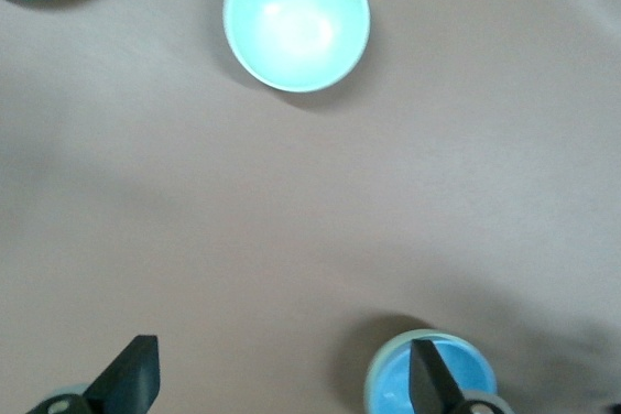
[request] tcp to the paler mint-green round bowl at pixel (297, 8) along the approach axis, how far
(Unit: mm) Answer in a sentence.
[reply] In the gripper's forward direction, the gap from the tips to the paler mint-green round bowl at pixel (297, 8) measures 300 millimeters.
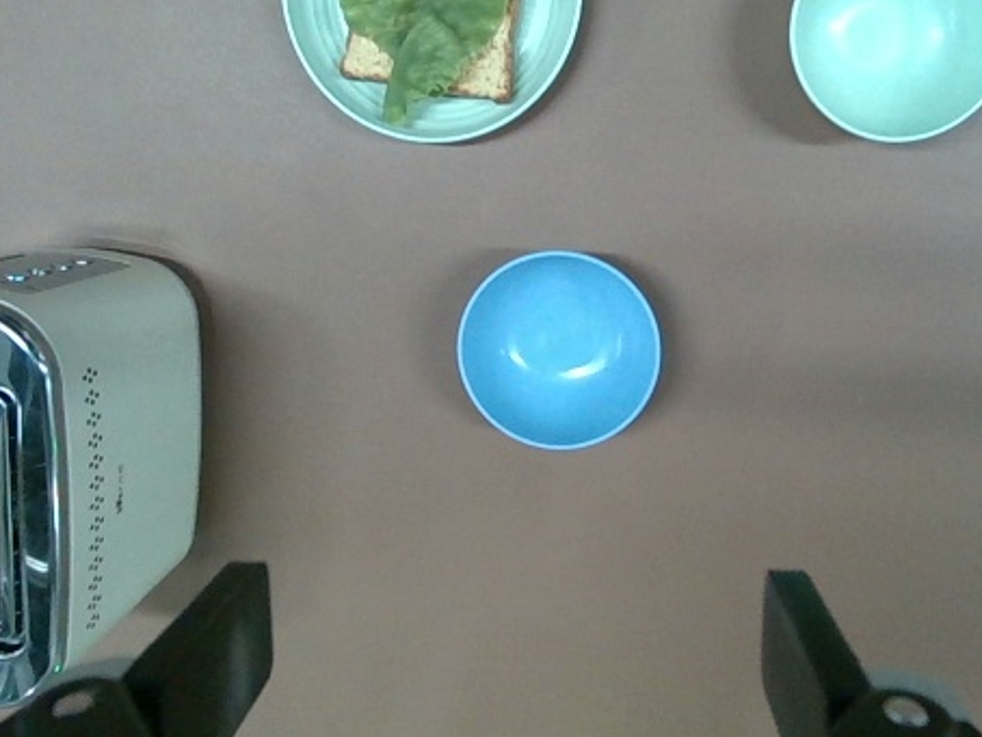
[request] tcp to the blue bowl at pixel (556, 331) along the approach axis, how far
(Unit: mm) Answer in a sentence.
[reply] In the gripper's forward direction, the gap from the tips to the blue bowl at pixel (556, 331) measures 435 millimeters.
